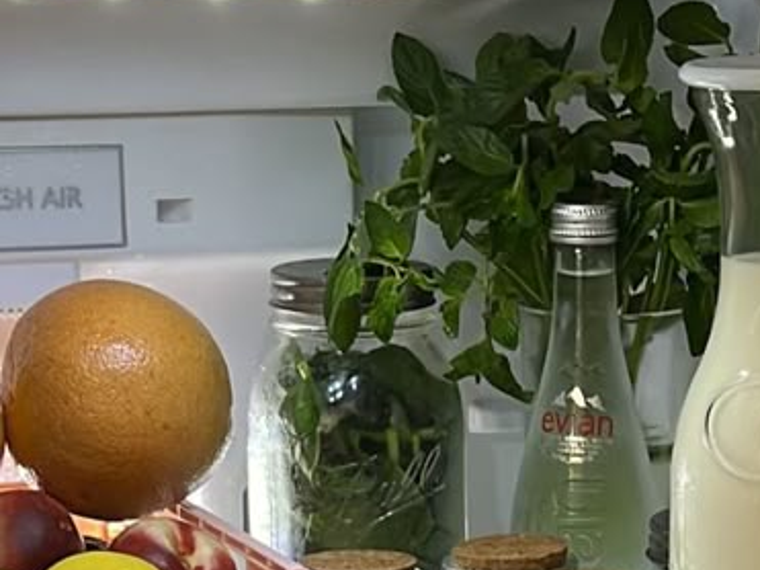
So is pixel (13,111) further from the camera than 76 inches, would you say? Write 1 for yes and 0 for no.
0

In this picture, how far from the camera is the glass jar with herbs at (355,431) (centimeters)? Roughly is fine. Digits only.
142

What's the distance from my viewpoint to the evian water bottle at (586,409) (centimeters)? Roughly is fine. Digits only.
144

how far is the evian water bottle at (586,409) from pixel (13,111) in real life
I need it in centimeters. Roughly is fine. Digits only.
28

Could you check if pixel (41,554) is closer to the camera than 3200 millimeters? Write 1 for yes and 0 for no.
1

